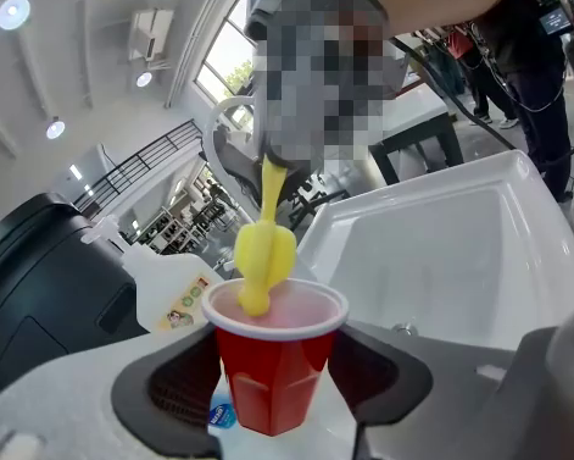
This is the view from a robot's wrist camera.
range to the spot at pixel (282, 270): 0.11 m
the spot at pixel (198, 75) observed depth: 4.14 m
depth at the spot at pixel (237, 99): 0.27 m
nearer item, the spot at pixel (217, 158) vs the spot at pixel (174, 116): the spot at pixel (217, 158)
